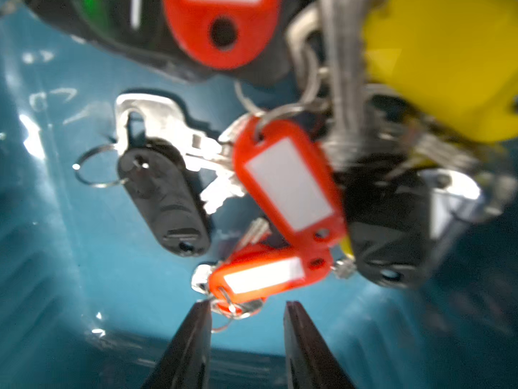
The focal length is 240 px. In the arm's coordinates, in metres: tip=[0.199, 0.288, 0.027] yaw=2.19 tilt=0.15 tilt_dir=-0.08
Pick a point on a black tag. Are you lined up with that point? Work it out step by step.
Black tag: at (165, 199)
Where the gripper would land: (257, 300)
Error right in the image ~ -0.031 m
Error up in the image ~ 0.045 m
Image right, in the arm's axes = (cos(yaw), sin(yaw)) = (cos(2.19), sin(2.19)) = (-0.580, 0.814)
Image up, in the arm's axes = (-sin(yaw), cos(yaw)) = (-0.814, -0.580)
Move = error right * image right + error up * image up = -0.031 * (-0.580, 0.814) + 0.045 * (-0.814, -0.580) = (-0.019, -0.051) m
Goal = tip + move = (0.199, 0.288) + (-0.019, -0.051) = (0.180, 0.237) m
Distance to move = sqrt((-0.019)**2 + (-0.051)**2) = 0.054 m
Lined up (within 0.02 m)? 0.054 >= 0.02, so no
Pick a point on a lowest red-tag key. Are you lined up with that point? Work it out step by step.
Lowest red-tag key: at (263, 274)
Where the gripper would land: (257, 300)
Error right in the image ~ 0.002 m
Error up in the image ~ 0.017 m
Image right, in the arm's axes = (cos(yaw), sin(yaw)) = (cos(2.19), sin(2.19)) = (-0.580, 0.814)
Image up, in the arm's axes = (-sin(yaw), cos(yaw)) = (-0.814, -0.580)
Move = error right * image right + error up * image up = 0.002 * (-0.580, 0.814) + 0.017 * (-0.814, -0.580) = (-0.015, -0.008) m
Goal = tip + move = (0.199, 0.288) + (-0.015, -0.008) = (0.184, 0.280) m
Distance to move = sqrt((-0.015)**2 + (-0.008)**2) = 0.017 m
Lined up (within 0.02 m)? 0.017 < 0.02, so yes
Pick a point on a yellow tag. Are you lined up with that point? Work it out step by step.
Yellow tag: at (461, 49)
Where the gripper would land: (257, 300)
Error right in the image ~ 0.038 m
Error up in the image ~ 0.088 m
Image right, in the arm's axes = (cos(yaw), sin(yaw)) = (cos(2.19), sin(2.19)) = (-0.580, 0.814)
Image up, in the arm's axes = (-sin(yaw), cos(yaw)) = (-0.814, -0.580)
Move = error right * image right + error up * image up = 0.038 * (-0.580, 0.814) + 0.088 * (-0.814, -0.580) = (-0.094, -0.020) m
Goal = tip + move = (0.199, 0.288) + (-0.094, -0.020) = (0.105, 0.268) m
Distance to move = sqrt((-0.094)**2 + (-0.020)**2) = 0.096 m
Lined up (within 0.02 m)? 0.096 >= 0.02, so no
